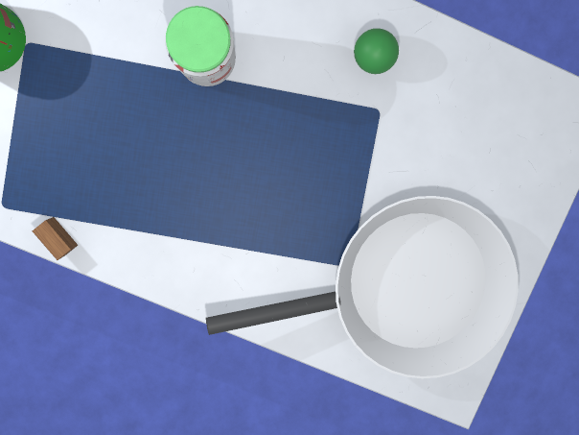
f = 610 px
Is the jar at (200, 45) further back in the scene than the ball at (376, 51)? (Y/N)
N

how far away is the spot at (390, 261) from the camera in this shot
The distance between the lens and the spot at (390, 261) is 0.823 m.

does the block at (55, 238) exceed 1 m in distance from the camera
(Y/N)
N

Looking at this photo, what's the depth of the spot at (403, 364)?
In this image, the depth of the spot at (403, 364) is roughly 0.813 m.

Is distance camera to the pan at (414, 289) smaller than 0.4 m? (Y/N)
N

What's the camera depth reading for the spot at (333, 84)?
In this image, the depth of the spot at (333, 84) is roughly 0.793 m.

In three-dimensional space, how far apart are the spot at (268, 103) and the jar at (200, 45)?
distance from the spot at (268, 103) to the jar at (200, 45) is roughly 0.170 m

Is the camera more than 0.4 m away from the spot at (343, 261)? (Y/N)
Y

